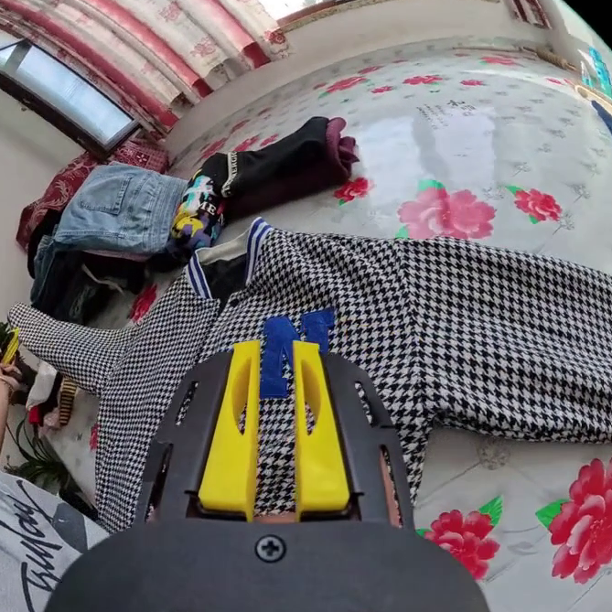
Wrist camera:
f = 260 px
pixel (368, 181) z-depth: 546 millimetres
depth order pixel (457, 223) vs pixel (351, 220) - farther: Pixel (351, 220)
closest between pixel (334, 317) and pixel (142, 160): Pixel (334, 317)
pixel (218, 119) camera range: 1654 millimetres
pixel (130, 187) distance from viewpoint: 636 millimetres
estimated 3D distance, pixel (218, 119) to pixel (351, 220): 1865 millimetres
